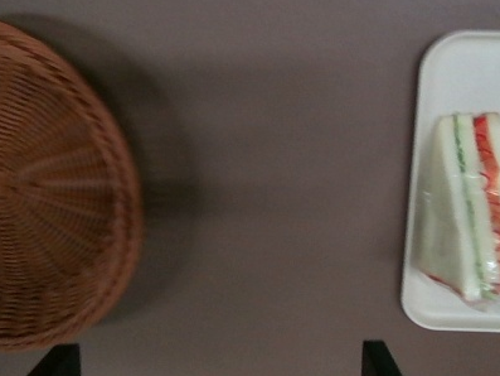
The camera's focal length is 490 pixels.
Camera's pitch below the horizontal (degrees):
68
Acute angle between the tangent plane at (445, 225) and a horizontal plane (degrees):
83
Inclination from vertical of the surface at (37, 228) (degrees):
88
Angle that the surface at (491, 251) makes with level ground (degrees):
42
